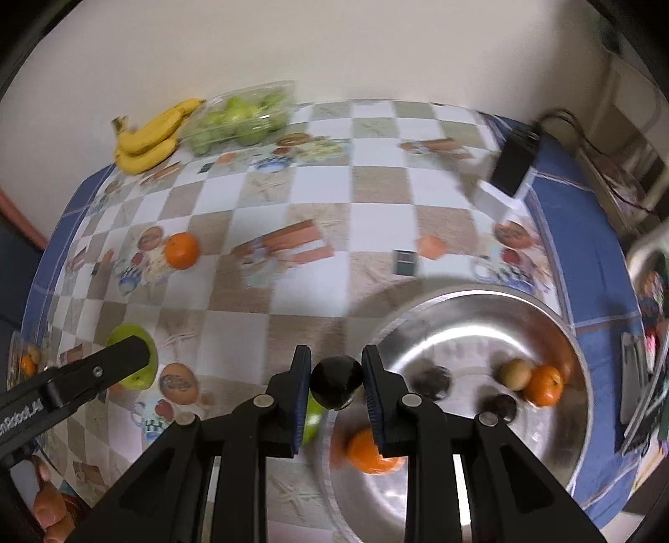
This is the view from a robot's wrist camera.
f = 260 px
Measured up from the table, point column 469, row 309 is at 0.021 m.
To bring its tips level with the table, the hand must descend 0.070 m.
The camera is 0.203 m above the table.
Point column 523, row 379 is 0.021 m above the table.
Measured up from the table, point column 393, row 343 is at 0.020 m.
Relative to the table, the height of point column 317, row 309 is 0.000 m.
